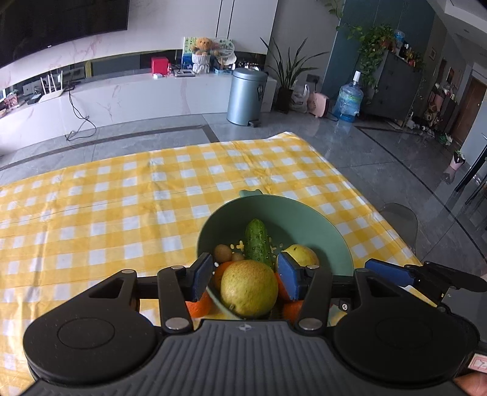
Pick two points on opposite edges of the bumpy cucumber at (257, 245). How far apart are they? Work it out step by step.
True span ≈ 3.9 cm
Edge pixels: (243, 248), (271, 243)
Apparent span = √((271 − 243)² + (248 − 243)²) = 28 px
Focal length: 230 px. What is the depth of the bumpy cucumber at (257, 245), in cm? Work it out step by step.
Distance = focal length × true span ÷ apparent span = 230 × 3.9 ÷ 28 = 32.0 cm
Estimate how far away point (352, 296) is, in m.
0.09
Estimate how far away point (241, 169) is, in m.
0.49
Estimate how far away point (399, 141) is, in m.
2.19
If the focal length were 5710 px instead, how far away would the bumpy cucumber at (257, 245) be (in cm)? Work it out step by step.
Distance = focal length × true span ÷ apparent span = 5710 × 3.9 ÷ 28 = 795.3 cm
